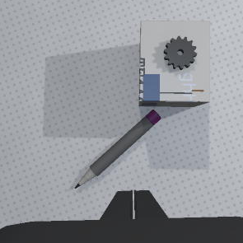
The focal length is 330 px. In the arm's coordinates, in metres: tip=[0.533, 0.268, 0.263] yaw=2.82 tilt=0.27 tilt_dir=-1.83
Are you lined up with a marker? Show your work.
Marker: pixel (120, 146)
Going straight down, the gripper lands at: (136, 150)
Gap right in the picture ≈ -0.019 m
Gap up in the picture ≈ 0.006 m
Picture right, in the arm's axes = (cos(yaw), sin(yaw)) = (cos(2.82), sin(2.82)) = (-0.949, 0.316)
Picture up, in the arm's axes = (-sin(yaw), cos(yaw)) = (-0.316, -0.949)
Move = gap right × picture right + gap up × picture up = -0.019 × (-0.949, 0.316) + 0.006 × (-0.316, -0.949) = (0.016, -0.012) m
New position = tip + move = (0.533, 0.268) + (0.016, -0.012) = (0.549, 0.256) m
Length of the move = √(0.016² + (-0.012)²) = 0.02000 m
Lined up (within 0.02 m)? 0.02000 ≥ 0.02, so no
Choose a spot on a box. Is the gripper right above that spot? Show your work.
Box: pixel (166, 77)
Going straight down, the gripper lands at: (136, 150)
Gap right in the picture ≈ 0.033 m
Gap up in the picture ≈ 0.079 m
Picture right, in the arm's axes = (cos(yaw), sin(yaw)) = (cos(2.82), sin(2.82)) = (-0.949, 0.316)
Picture up, in the arm's axes = (-sin(yaw), cos(yaw)) = (-0.316, -0.949)
Move = gap right × picture right + gap up × picture up = 0.033 × (-0.949, 0.316) + 0.079 × (-0.316, -0.949) = (-0.056, -0.065) m
New position = tip + move = (0.533, 0.268) + (-0.056, -0.065) = (0.477, 0.203) m
Length of the move = √((-0.056)² + (-0.065)²) = 0.086 m
Lined up (within 0.02 m)? 0.086 ≥ 0.02, so no
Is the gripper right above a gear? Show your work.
Gear: pixel (182, 48)
Going straight down, the gripper lands at: (136, 150)
Gap right in the picture ≈ 0.049 m
Gap up in the picture ≈ 0.107 m
Picture right, in the arm's axes = (cos(yaw), sin(yaw)) = (cos(2.82), sin(2.82)) = (-0.949, 0.316)
Picture up, in the arm's axes = (-sin(yaw), cos(yaw)) = (-0.316, -0.949)
Move = gap right × picture right + gap up × picture up = 0.049 × (-0.949, 0.316) + 0.107 × (-0.316, -0.949) = (-0.080, -0.086) m
New position = tip + move = (0.533, 0.268) + (-0.080, -0.086) = (0.453, 0.182) m
Length of the move = √((-0.080)² + (-0.086)²) = 0.117 m
Lined up (within 0.02 m)? 0.117 ≥ 0.02, so no
